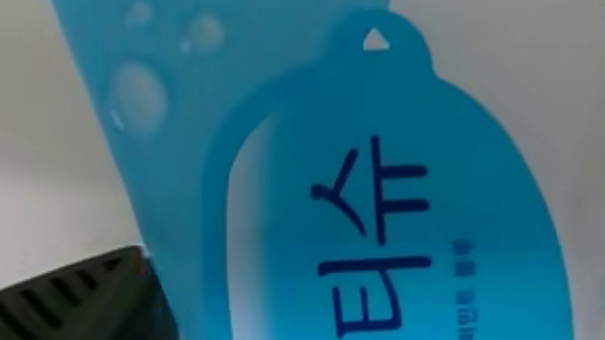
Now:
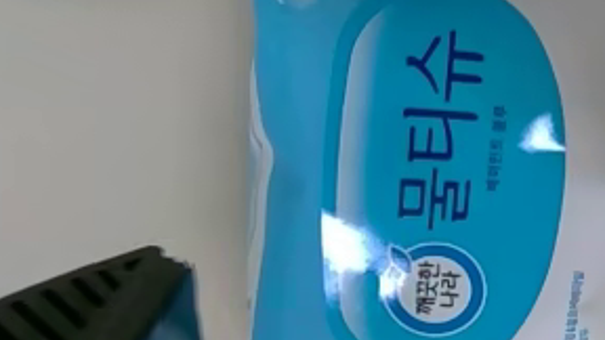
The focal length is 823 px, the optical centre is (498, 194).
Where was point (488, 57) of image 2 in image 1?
[432, 169]
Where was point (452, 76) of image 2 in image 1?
[383, 206]
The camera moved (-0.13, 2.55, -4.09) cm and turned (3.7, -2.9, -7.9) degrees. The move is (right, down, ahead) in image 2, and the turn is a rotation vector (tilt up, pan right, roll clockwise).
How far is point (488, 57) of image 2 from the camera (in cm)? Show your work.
Match in image 1: (432, 169)
Lens distortion: small
With the camera's turn undone = (432, 169) rotated by (-3.7, 2.9, 7.9) degrees = (474, 216)
Shift in y = 216 - 57 = 159 px
Pixels from centre = 216 - 194 = 22 px
Depth = (focal length * move down - pixels from centre * move ahead) / shift = (823 * 2.55 - 22 * (-4.09)) / 159 = (2098.65 - (-89.98)) / 159 = 2188.63 / 159 = 13.8 cm
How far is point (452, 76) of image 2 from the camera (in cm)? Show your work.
Match in image 1: (383, 206)
Lens distortion: small
With the camera's turn undone = (383, 206) rotated by (-3.7, 2.9, 7.9) degrees = (421, 246)
Shift in y = 246 - 76 = 170 px
Pixels from centre = 246 - 194 = 52 px
Depth = (focal length * move down - pixels from centre * move ahead) / shift = (823 * 2.55 - 52 * (-4.09)) / 170 = (2098.65 - (-212.68)) / 170 = 2311.33 / 170 = 13.6 cm
